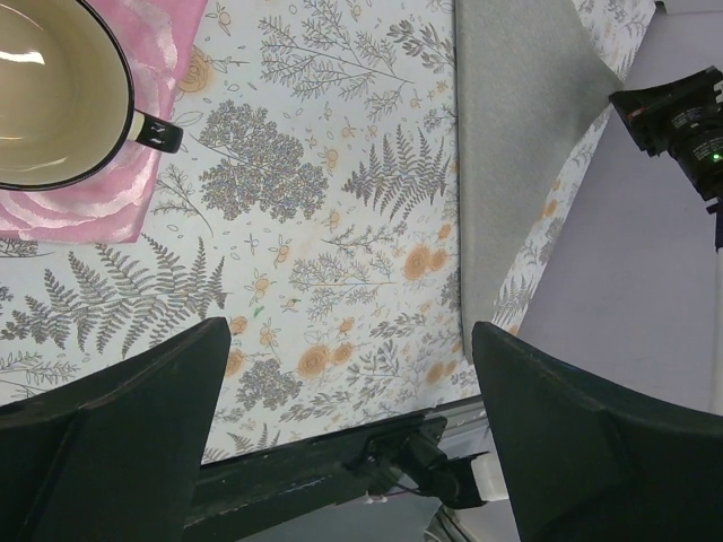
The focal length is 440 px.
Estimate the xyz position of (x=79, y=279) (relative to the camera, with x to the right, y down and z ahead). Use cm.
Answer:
(-18.7, 0.3, 30.1)

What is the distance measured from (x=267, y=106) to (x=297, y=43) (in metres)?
0.053

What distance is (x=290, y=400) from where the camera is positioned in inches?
19.25

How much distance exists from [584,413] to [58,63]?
0.957 ft

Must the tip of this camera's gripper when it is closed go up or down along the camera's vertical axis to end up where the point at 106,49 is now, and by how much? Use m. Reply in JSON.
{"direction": "up", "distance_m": 0.120}

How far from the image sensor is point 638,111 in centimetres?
54.3

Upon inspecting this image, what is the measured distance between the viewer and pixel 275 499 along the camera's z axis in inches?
21.24

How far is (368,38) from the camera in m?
0.378

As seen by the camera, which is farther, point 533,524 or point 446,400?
point 446,400

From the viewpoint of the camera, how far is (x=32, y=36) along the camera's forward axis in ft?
0.745

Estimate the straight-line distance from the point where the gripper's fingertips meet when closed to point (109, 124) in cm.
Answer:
16.0

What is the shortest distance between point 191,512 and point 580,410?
48.5cm

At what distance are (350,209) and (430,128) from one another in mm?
128

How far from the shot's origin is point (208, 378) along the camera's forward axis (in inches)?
5.05

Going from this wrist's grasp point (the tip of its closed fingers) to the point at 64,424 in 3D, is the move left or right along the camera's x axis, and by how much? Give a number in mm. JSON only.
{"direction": "left", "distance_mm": 42}

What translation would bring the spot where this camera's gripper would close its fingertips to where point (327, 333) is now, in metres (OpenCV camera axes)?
(-0.027, 0.046, 0.336)

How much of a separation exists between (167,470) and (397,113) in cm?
39.6

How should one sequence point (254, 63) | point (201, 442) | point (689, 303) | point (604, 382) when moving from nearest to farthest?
point (604, 382) → point (201, 442) → point (254, 63) → point (689, 303)

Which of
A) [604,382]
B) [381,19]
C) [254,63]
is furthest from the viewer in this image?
[381,19]

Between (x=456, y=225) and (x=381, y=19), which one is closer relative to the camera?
(x=381, y=19)

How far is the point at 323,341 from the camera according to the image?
0.488 meters

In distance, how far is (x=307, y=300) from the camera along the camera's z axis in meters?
0.449

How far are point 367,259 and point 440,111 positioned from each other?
6.88 inches

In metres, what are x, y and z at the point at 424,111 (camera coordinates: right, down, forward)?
(0.073, -0.168, 0.453)

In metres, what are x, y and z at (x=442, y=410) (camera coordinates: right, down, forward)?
(0.152, 0.230, 0.751)

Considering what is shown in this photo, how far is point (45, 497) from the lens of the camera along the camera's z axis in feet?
0.203

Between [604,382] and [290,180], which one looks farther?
[290,180]
